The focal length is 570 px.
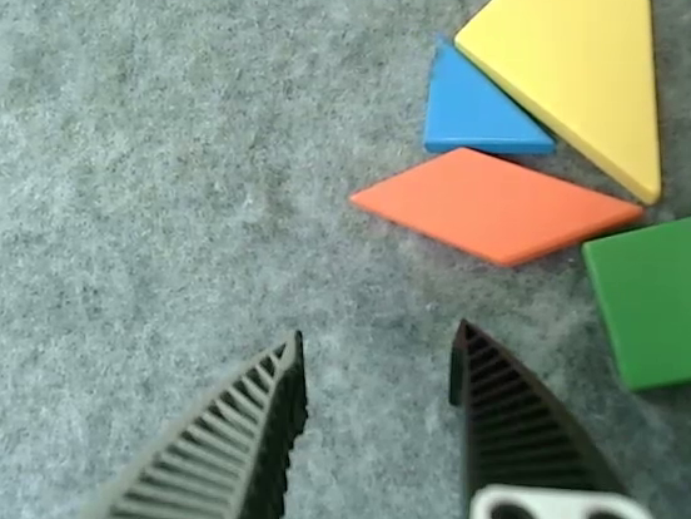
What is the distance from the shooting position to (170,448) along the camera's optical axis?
0.303 ft

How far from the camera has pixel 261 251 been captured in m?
0.17

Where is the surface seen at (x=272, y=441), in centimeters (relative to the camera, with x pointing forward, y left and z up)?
(9.7, 1.2, -3.1)

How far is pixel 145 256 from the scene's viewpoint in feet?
0.59

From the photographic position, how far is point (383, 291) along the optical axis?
15.3 cm

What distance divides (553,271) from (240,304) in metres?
0.09

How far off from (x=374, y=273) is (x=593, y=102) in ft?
0.22

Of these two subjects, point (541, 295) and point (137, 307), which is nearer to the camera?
point (541, 295)

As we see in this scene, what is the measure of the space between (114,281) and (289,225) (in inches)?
2.44

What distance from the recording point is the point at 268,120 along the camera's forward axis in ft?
0.57

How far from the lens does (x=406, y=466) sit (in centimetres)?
14.4

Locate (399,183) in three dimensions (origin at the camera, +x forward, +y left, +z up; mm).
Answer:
(144, -14, 19)

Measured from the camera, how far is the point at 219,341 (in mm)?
167

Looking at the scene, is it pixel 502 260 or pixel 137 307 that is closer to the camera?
pixel 502 260

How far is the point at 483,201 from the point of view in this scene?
0.14 m

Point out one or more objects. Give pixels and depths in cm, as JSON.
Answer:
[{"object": "green square", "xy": [680, 292], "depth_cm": 11.5}, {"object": "orange parallelogram", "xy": [498, 206], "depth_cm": 13.4}]

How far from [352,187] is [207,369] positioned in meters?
0.07
